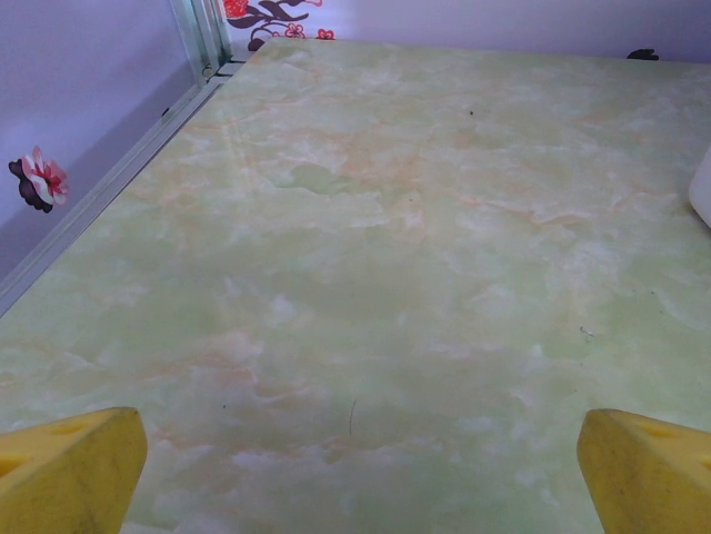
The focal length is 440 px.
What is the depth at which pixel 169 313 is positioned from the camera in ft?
0.680

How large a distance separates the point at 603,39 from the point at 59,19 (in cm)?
42.6

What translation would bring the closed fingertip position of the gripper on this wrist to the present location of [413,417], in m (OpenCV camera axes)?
(0.021, 0.029, 0.073)

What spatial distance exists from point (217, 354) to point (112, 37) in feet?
0.984

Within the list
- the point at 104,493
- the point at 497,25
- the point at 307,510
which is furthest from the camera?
the point at 497,25

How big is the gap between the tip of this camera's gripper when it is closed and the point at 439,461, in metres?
0.080

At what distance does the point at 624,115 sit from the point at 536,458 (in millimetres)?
266

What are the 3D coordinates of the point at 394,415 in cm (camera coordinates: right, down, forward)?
(1.5, 5.8, 16.9)

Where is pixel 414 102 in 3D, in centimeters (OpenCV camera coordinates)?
(4.5, -12.4, 33.1)

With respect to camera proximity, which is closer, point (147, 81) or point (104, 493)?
point (104, 493)

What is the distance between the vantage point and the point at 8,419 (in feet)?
0.572

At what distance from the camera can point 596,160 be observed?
0.899 feet

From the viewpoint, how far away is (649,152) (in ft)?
0.909

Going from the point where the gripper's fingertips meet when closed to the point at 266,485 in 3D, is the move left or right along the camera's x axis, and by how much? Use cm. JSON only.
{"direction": "left", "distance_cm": 3.3}

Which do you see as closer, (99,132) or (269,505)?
(269,505)

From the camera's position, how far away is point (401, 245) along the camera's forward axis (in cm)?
23.1

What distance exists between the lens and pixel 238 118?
1.074 ft

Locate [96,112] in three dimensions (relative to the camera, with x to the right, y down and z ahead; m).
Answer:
(-0.204, -0.121, 0.340)

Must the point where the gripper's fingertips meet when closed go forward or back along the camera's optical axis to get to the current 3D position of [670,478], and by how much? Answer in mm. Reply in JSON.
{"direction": "back", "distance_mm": 28}

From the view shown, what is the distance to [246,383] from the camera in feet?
0.594

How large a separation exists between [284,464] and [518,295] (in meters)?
0.127

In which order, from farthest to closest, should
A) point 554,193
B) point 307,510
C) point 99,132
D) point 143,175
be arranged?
point 99,132 > point 143,175 > point 554,193 > point 307,510

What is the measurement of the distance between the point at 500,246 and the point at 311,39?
0.312m

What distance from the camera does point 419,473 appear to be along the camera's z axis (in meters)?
0.155

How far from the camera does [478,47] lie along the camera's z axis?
40.1cm

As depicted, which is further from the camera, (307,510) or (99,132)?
(99,132)

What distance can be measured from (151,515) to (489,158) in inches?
10.08
